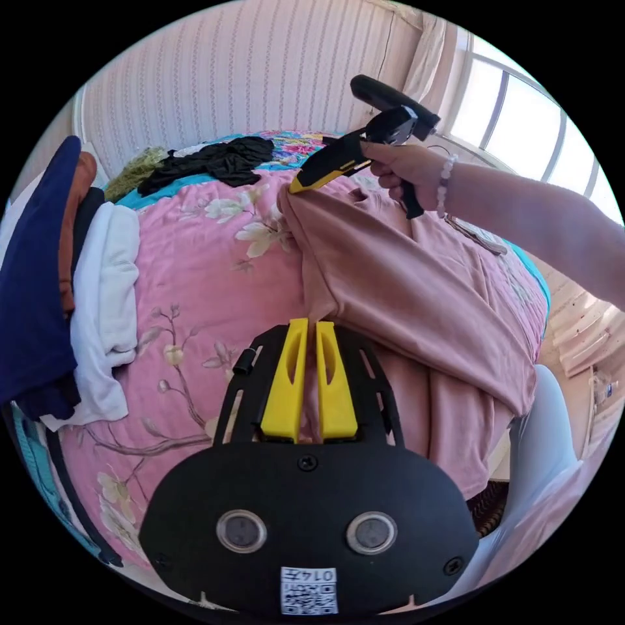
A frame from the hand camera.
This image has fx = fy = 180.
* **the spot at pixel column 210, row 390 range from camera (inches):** 6.6
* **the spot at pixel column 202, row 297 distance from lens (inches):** 8.8
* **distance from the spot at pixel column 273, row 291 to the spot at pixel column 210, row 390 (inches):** 5.9
